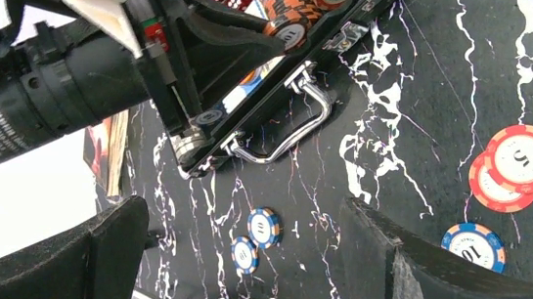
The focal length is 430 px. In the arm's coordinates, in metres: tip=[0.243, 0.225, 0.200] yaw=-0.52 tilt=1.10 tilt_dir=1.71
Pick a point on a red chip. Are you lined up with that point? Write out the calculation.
Red chip: at (502, 200)
Going straight down, the gripper lands at: (469, 166)
Offset right in the image ≈ 0.020 m
Offset up in the image ≈ -0.019 m
Image right, in the arm's axes = (cos(yaw), sin(yaw)) = (cos(-0.52), sin(-0.52)) = (0.868, -0.497)
Image up, in the arm's axes = (-sin(yaw), cos(yaw)) = (0.497, 0.868)
Move = offset right * image right + offset up * image up = 0.020 * (0.868, -0.497) + (-0.019) * (0.497, 0.868) = (0.008, -0.026) m
Target = tip + move = (0.243, 0.225) + (0.008, -0.026) = (0.251, 0.199) m
Length of the move = sqrt(0.008^2 + (-0.026)^2) = 0.027 m
Lined up (within 0.02 m)? 0.027 >= 0.02, so no
